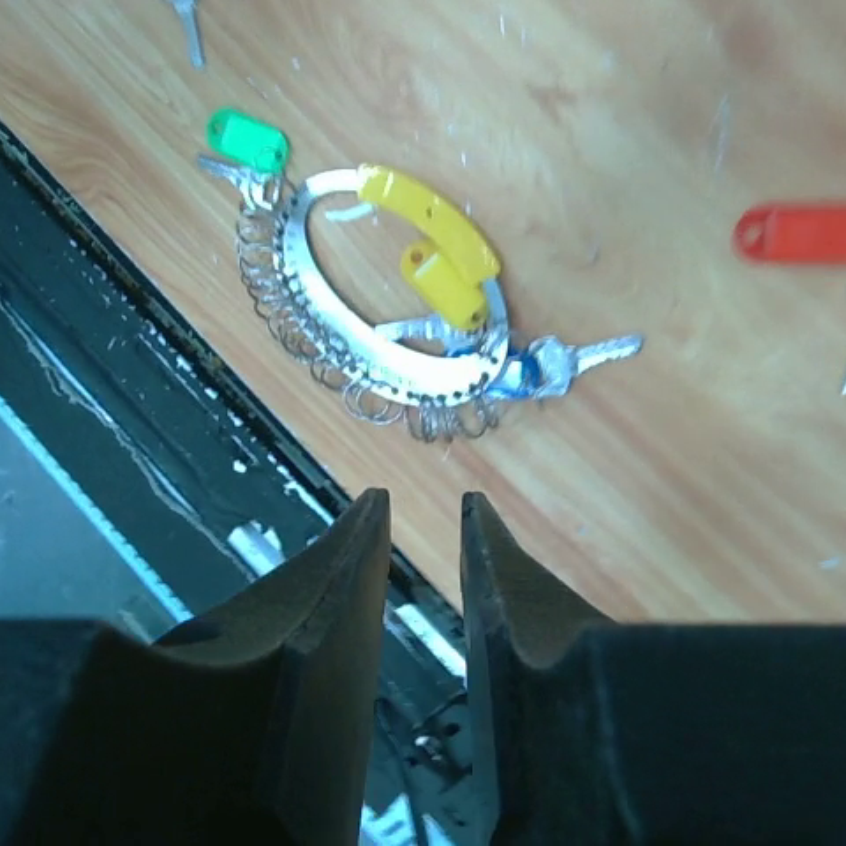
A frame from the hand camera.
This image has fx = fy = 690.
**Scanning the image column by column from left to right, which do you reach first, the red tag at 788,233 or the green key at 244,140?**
the green key

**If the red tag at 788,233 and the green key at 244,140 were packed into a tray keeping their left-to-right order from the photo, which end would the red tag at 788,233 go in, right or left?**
right

